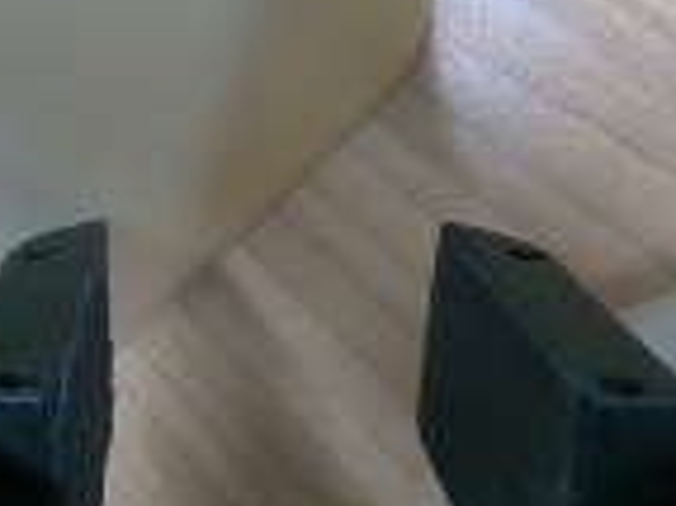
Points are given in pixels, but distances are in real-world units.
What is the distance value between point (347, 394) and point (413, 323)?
13 millimetres

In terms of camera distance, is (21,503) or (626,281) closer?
(21,503)

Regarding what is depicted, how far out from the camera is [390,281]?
137 millimetres

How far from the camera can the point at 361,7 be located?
13.6cm

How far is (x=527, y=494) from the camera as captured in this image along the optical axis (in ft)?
0.27

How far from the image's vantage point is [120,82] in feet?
0.31

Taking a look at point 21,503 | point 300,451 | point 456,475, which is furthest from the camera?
point 300,451

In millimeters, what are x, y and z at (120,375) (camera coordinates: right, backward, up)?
(-29, -132, -16)

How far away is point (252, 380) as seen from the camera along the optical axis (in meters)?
0.13

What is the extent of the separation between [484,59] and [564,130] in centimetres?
1.5

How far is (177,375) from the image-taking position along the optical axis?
132mm

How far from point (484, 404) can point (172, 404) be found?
53mm

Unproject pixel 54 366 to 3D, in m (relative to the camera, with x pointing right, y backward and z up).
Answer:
(-0.021, -0.073, -0.008)

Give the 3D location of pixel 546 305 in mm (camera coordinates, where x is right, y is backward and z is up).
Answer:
(16, -86, -4)

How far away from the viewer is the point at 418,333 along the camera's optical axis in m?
0.14

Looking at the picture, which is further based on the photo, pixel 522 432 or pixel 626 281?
pixel 626 281

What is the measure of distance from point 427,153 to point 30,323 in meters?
0.08

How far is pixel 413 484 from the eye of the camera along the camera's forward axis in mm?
127

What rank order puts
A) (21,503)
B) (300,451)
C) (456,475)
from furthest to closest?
(300,451) > (456,475) > (21,503)

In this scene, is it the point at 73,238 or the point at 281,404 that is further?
the point at 281,404

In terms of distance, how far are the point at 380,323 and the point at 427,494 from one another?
23 mm

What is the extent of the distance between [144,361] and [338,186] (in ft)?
0.12

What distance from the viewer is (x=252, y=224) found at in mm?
141
